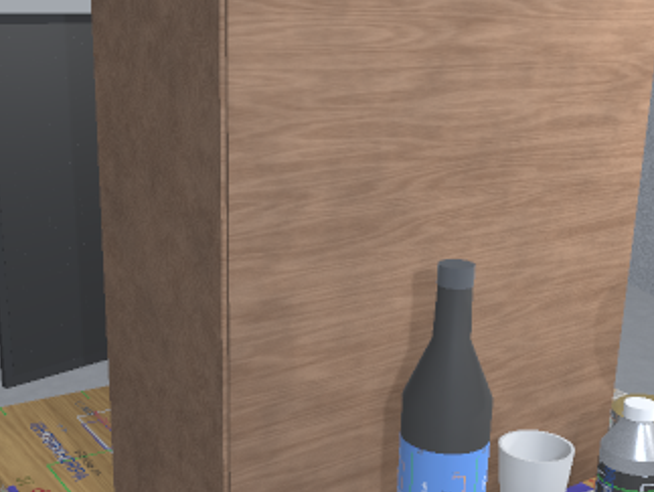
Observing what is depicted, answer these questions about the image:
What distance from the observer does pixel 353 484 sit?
86.5 centimetres

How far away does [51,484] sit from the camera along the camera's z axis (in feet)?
3.40

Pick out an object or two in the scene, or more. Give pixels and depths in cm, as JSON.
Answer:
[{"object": "bottle", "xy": [630, 474], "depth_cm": 90.9}]

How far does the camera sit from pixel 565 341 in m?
1.00

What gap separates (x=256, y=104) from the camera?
2.369ft

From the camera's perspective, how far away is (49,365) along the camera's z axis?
1.00m

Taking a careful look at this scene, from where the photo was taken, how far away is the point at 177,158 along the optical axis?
771 millimetres

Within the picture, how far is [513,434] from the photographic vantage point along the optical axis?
3.120ft

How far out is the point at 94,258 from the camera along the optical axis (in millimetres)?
1017
